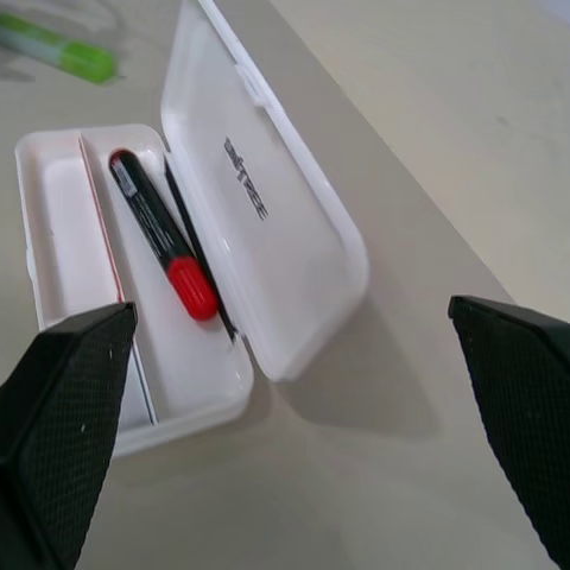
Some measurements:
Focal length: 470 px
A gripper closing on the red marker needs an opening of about 17 mm.
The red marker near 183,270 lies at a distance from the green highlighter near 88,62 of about 204 mm.
